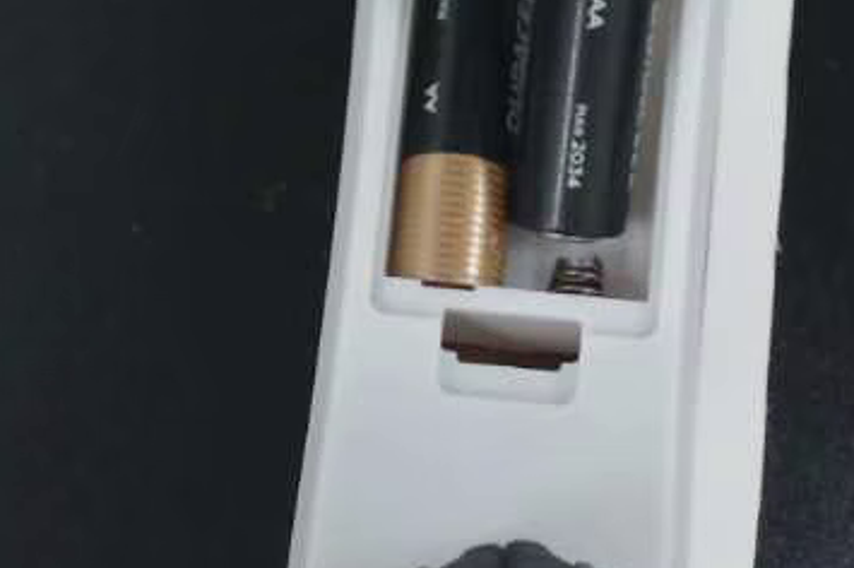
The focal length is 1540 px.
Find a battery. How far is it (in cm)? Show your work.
Pixel: (592, 15)
Endpoints: (528, 81), (643, 94)
Size in the image = sqrt((643 - 528)^2 + (94 - 81)^2) = 116 px
True size ≈ 1.3 cm
Depth = focal length * true size / size in the image = 1540 * 1.3 / 116 = 17.3 cm
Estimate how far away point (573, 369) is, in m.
0.181
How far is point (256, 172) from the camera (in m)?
0.207
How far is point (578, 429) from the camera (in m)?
0.178
